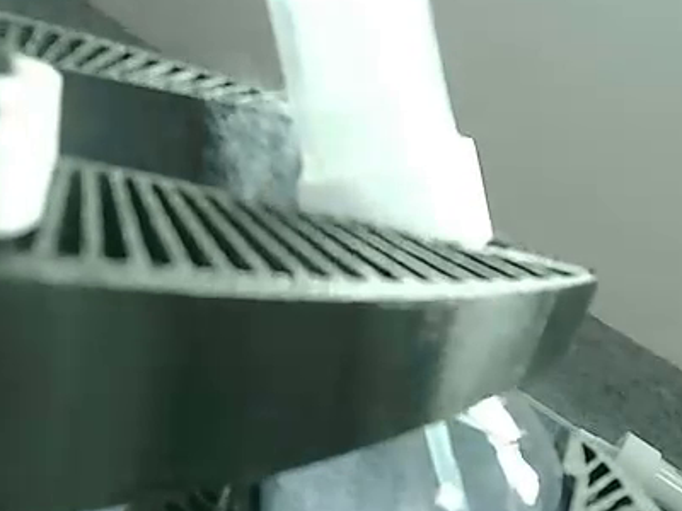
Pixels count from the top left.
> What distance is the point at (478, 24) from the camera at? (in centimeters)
Around 47.9 cm.
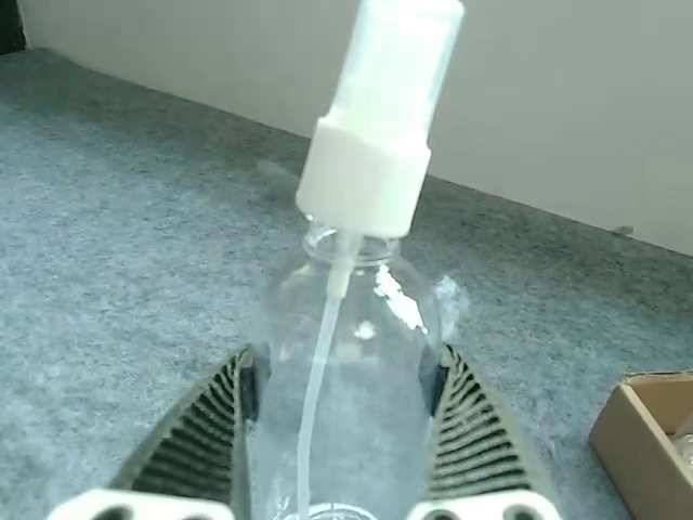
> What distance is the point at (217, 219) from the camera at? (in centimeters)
Around 35.9 cm.
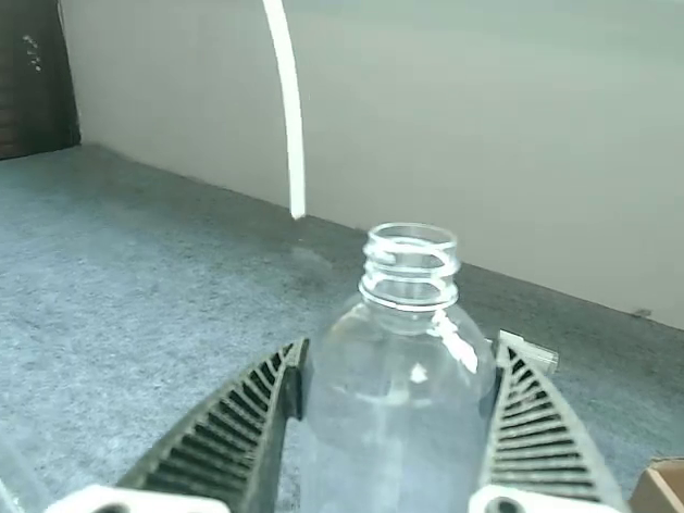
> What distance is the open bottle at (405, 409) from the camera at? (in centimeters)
Around 10.0 cm.
